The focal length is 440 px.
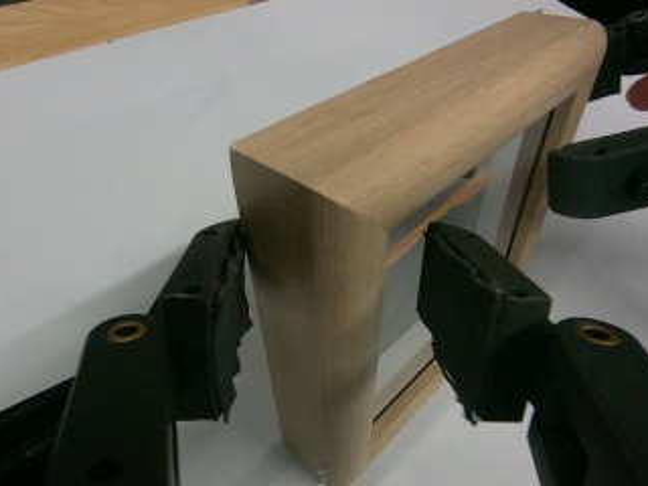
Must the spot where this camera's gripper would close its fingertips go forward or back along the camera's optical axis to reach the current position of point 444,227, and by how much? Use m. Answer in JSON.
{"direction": "back", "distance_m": 0.019}

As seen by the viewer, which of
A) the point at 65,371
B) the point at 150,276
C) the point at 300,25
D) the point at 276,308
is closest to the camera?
the point at 276,308

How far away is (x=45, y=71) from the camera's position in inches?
9.42

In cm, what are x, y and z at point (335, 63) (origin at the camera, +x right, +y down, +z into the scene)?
(0.7, -12.4, 30.5)

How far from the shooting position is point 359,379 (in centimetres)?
9.7

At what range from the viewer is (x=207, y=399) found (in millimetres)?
76

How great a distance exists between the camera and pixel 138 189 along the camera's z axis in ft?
0.687

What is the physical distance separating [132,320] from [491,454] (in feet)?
0.528

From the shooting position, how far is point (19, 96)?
0.225 m

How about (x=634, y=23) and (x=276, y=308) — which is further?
(x=634, y=23)

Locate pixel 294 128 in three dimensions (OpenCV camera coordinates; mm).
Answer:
(-6, -23, 88)

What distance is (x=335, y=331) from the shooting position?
0.085 meters

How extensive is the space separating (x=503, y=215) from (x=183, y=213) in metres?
0.140

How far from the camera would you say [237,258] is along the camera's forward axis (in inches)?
3.55

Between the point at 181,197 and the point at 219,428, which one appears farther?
the point at 181,197

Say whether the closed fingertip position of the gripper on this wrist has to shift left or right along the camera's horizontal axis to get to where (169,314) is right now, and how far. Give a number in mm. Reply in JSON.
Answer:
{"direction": "left", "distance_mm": 27}

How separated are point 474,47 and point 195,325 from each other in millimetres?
100

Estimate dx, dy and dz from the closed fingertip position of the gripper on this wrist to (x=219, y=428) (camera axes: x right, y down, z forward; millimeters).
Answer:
(-40, 61, 45)

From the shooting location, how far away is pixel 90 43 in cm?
29.3

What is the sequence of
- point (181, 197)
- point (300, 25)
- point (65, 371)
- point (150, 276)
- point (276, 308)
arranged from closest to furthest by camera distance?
point (276, 308)
point (65, 371)
point (150, 276)
point (181, 197)
point (300, 25)

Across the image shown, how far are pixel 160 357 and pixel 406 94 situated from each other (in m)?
0.072

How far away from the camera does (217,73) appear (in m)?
0.272

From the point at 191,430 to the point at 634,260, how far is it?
256 mm

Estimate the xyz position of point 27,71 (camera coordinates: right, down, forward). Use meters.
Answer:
(-0.168, -0.097, 0.236)

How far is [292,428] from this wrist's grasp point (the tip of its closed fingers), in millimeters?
58

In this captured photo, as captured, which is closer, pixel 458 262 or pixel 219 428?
pixel 458 262

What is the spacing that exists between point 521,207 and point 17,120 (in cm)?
24.0
